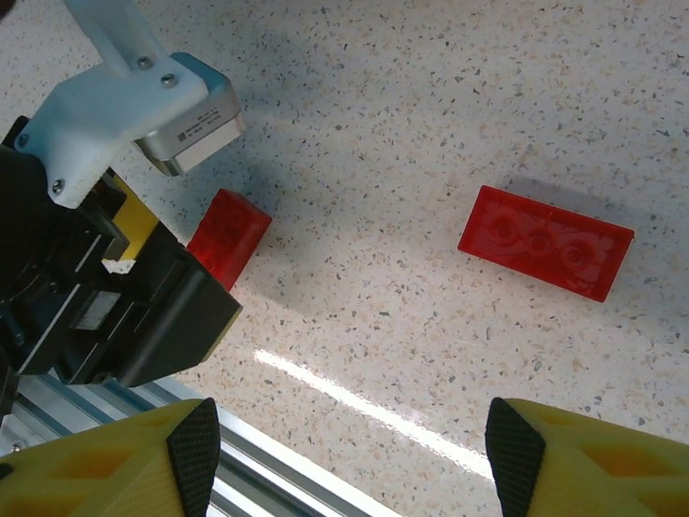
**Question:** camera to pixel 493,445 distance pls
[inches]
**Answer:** That's 3.5 in.

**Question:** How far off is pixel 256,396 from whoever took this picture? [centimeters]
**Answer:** Roughly 25.9 cm.

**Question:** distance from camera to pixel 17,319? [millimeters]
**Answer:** Close to 147 mm.

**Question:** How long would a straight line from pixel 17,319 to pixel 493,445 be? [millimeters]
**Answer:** About 159 mm, straight-line.

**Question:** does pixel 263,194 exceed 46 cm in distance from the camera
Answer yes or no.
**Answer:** No

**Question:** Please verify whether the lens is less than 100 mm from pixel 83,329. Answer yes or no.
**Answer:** No

